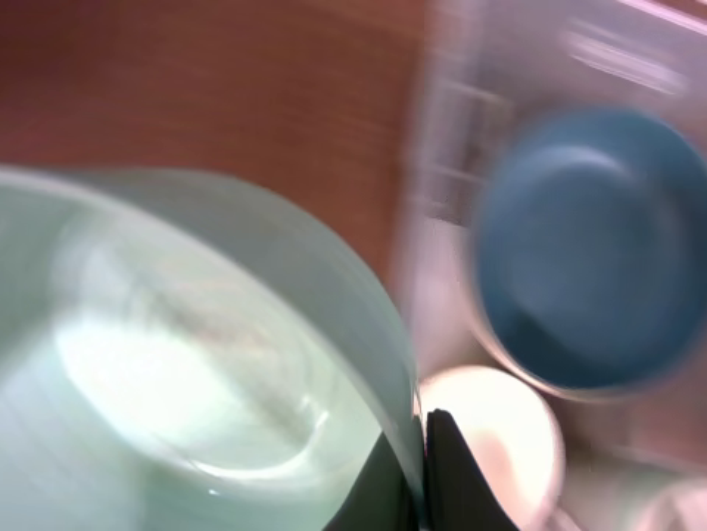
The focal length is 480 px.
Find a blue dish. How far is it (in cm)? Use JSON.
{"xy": [603, 230], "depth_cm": 38.7}
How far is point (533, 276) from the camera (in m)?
0.381
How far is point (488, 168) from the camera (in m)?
0.402
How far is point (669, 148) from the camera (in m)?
0.347
